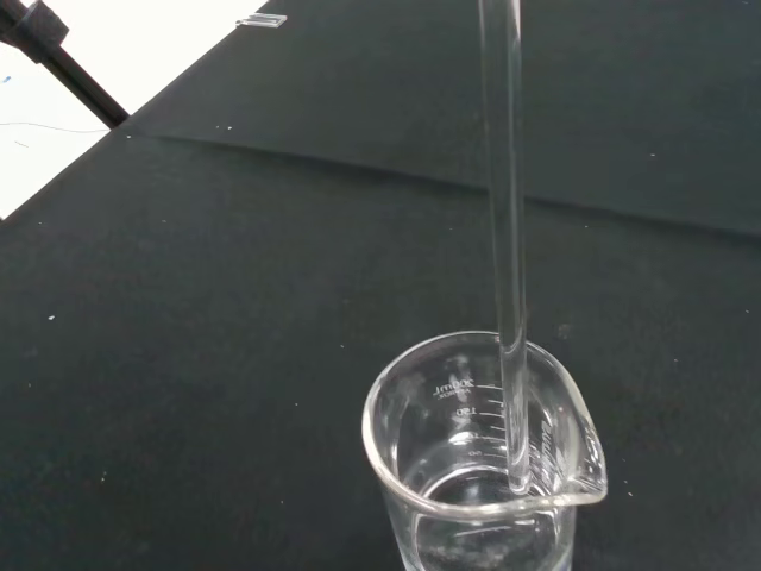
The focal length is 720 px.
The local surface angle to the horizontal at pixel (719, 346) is 0 deg.
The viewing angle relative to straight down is 46 deg.
